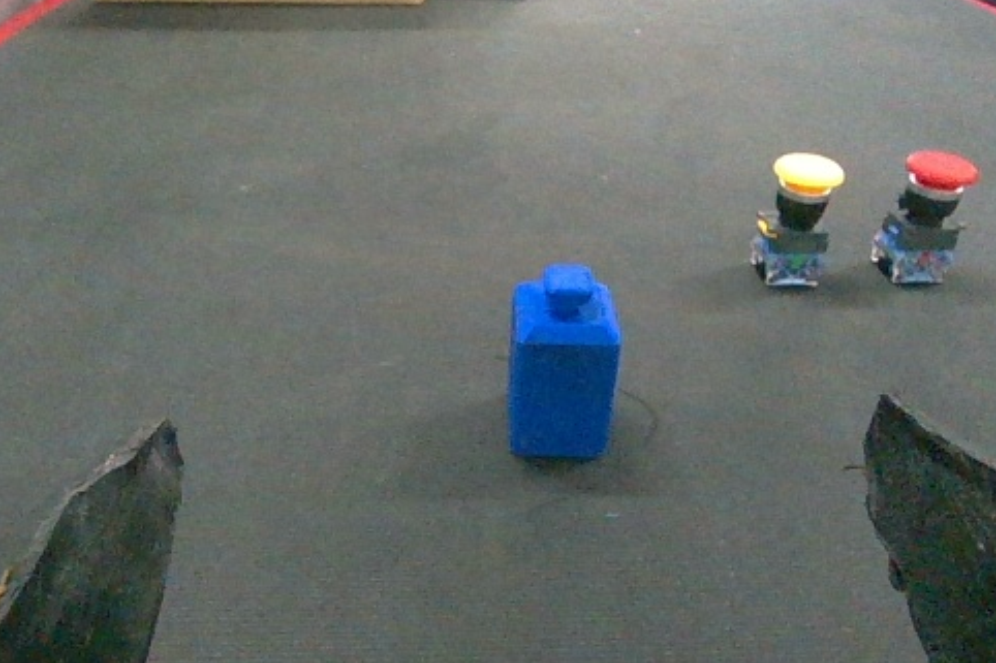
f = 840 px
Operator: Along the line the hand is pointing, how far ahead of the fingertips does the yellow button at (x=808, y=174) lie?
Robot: 36.6 cm.
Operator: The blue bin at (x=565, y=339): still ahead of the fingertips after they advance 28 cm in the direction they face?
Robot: Nope.
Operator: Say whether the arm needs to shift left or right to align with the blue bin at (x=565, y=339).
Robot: Right.
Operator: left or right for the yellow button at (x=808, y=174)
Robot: Right.
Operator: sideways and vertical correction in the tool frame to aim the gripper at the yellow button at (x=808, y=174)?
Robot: Right 20.5 cm, down 13.4 cm.
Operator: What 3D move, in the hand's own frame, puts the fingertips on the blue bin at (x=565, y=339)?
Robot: Right 4.5 cm, down 14.4 cm, forward 22.0 cm.
